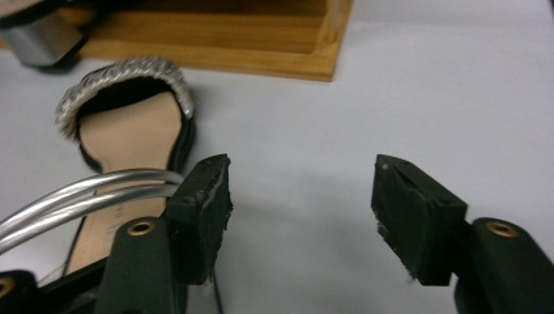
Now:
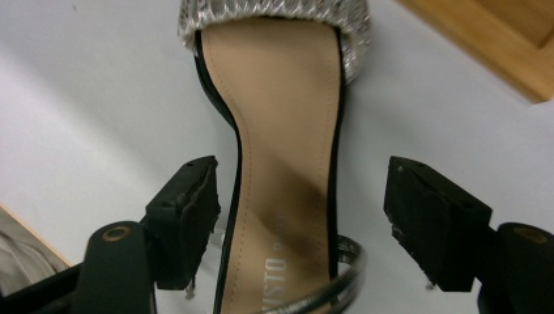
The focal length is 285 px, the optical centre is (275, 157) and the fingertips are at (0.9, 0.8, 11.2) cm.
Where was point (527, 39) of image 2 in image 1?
[299, 53]
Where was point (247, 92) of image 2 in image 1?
[114, 149]
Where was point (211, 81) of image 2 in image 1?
[89, 153]
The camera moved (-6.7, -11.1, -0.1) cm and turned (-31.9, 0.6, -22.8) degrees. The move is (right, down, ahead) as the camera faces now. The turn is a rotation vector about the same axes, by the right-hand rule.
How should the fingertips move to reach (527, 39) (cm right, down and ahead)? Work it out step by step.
In image 1: (299, 53)
Lens distortion: small
Corrected for the turn = (299, 53) rotated by (31.9, -0.6, 22.8) degrees = (406, -168)
Disparity in y = -168 − 39 = -207 px
Pixels from centre = -168 − 157 = -325 px
Depth = (focal length × move down − pixels from centre × move ahead) / disparity = (285 × (-11.1) − (-325) × (-0.1)) / (-207) = (-3163.5 − 32.5) / (-207) = -3196 / (-207) = 15.4 cm
Right of the camera = (x − centre x) × depth / focal length = (527 − 275) × 15.4 / 285 = 13.6 cm
Down from the camera = (y − centre y) × depth / focal length = (39 − 157) × 15.4 / 285 = -6.4 cm
Offset = (right, down, depth) − fingertips = (13.6, -6.4, 15.4) − (0.9, 0.8, 11.2) = (12.7, -7.2, 4.2) cm
Would the fingertips close on that exact spot? no
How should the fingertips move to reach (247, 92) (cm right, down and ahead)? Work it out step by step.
In image 1: (114, 149)
Lens distortion: small
Corrected for the turn = (114, 149) rotated by (31.9, -0.6, 22.8) degrees = (122, -118)
Disparity in y = -118 − 92 = -210 px
Pixels from centre = -118 − 157 = -275 px
Depth = (focal length × move down − pixels from centre × move ahead) / disparity = (285 × (-11.1) − (-275) × (-0.1)) / (-210) = (-3163.5 − 27.5) / (-210) = -3191 / (-210) = 15.2 cm
Right of the camera = (x − centre x) × depth / focal length = (247 − 275) × 15.2 / 285 = -1.5 cm
Down from the camera = (y − centre y) × depth / focal length = (92 − 157) × 15.2 / 285 = -3.5 cm
Offset = (right, down, depth) − fingertips = (-1.5, -3.5, 15.2) − (0.9, 0.8, 11.2) = (-2.4, -4.3, 4.0) cm
Would the fingertips close on that exact spot? no
